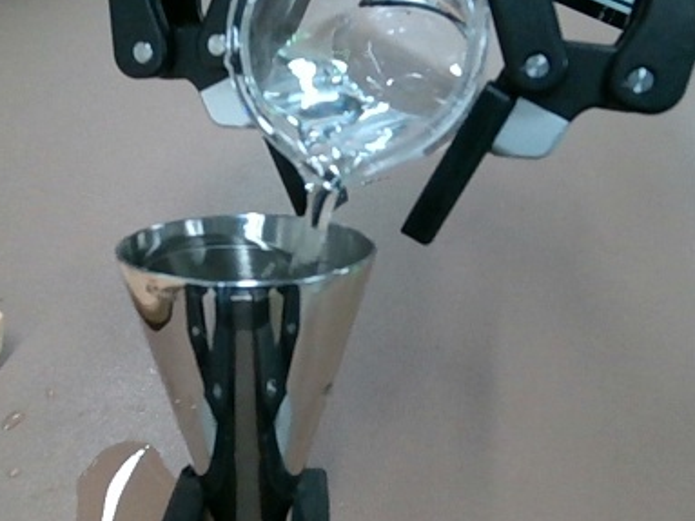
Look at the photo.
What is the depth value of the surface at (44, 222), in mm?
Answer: 303 millimetres
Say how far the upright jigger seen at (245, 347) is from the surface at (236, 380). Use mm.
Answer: 7 millimetres
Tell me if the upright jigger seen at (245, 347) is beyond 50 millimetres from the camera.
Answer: Yes
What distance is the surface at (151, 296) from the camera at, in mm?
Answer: 114 millimetres
